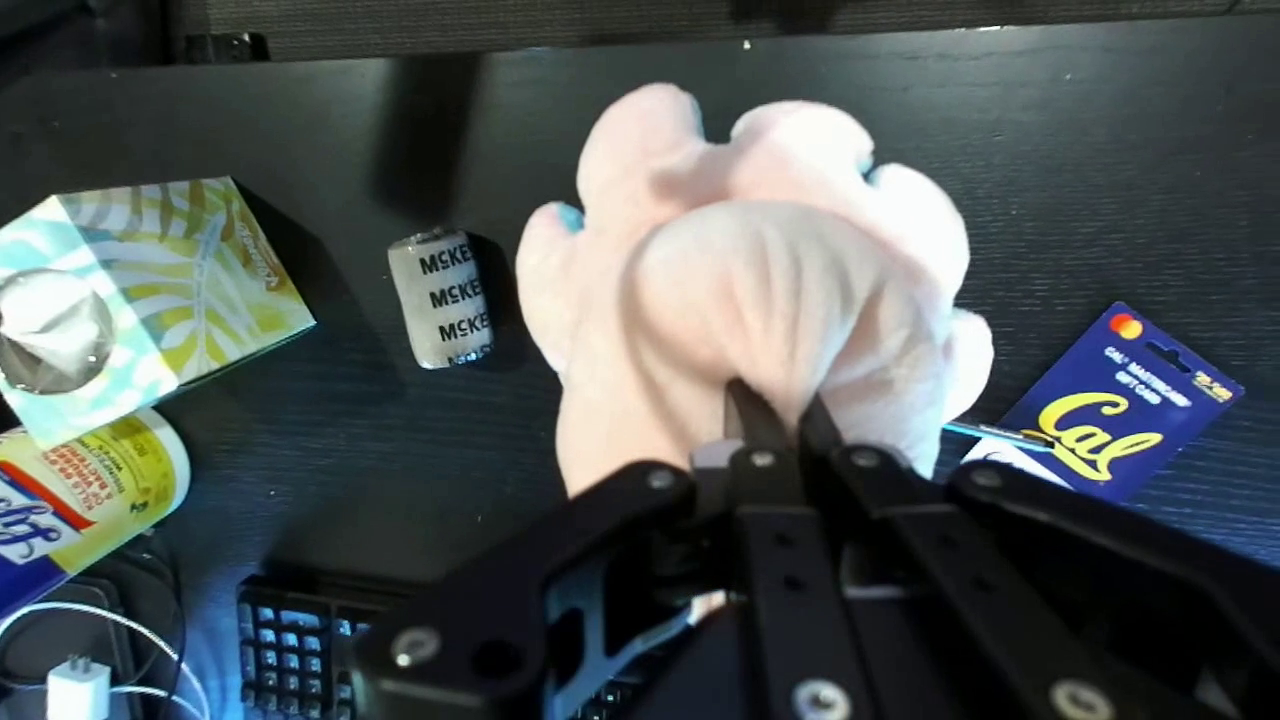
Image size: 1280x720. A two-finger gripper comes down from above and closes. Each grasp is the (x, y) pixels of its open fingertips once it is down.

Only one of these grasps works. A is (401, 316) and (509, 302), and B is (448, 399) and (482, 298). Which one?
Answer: A

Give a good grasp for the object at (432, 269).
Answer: [[400, 317], [508, 293]]

